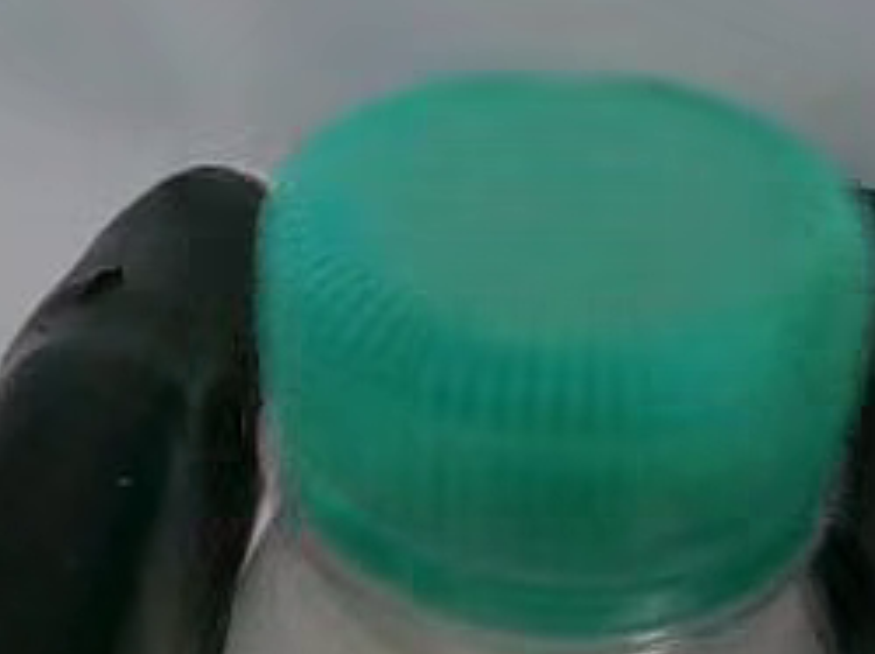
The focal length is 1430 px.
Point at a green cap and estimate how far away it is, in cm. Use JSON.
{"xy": [565, 306], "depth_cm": 6.5}
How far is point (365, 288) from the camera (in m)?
0.066
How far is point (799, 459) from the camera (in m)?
0.071
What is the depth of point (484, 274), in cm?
6.6
